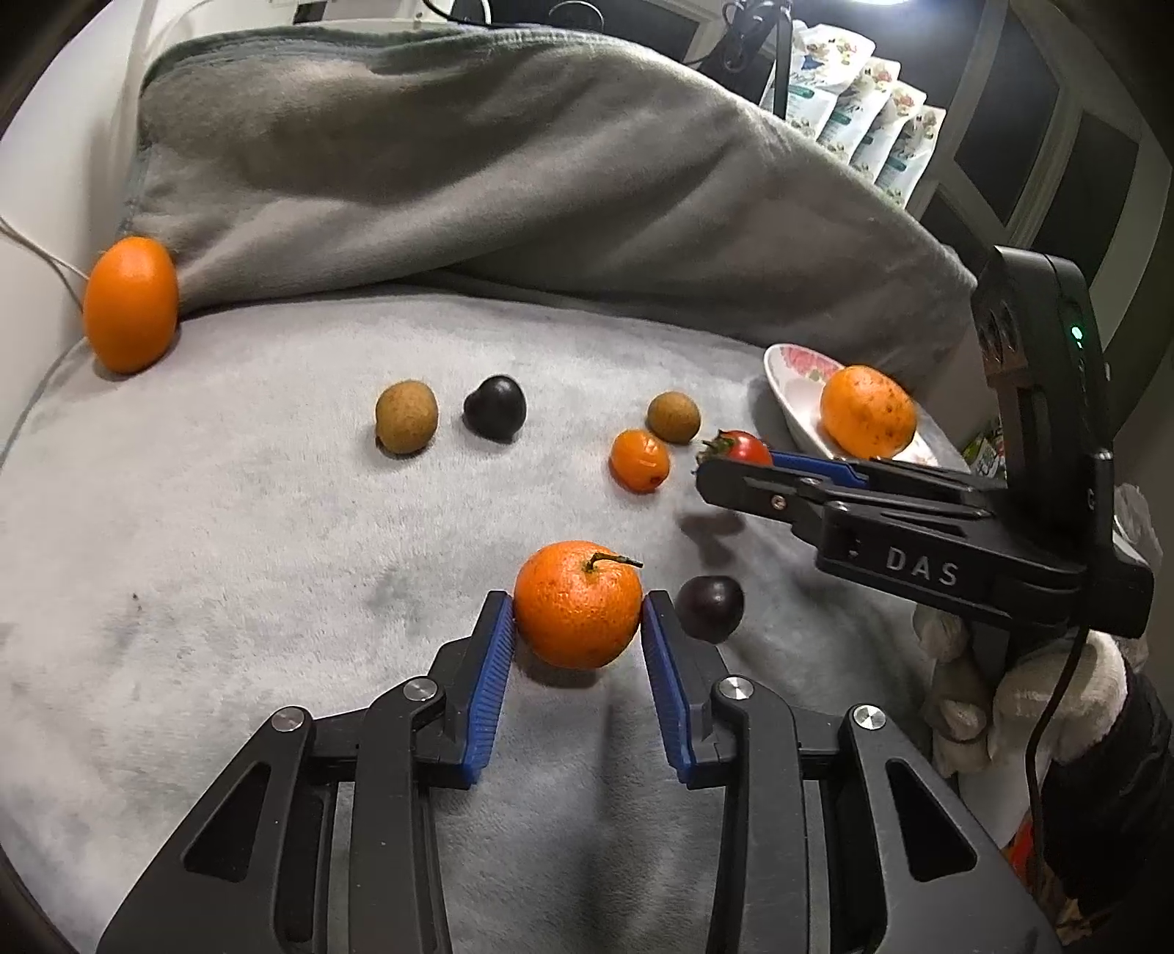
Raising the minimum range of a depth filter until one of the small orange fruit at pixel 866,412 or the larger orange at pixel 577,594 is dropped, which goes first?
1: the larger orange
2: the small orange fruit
1
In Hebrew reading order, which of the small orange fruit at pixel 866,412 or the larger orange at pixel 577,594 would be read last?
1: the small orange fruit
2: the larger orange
2
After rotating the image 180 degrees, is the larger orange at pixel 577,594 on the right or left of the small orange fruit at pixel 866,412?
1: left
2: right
2
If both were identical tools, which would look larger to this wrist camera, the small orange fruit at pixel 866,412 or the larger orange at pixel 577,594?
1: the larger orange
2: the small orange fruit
1
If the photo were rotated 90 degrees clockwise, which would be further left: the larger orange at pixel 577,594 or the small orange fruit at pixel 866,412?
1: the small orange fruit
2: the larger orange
2
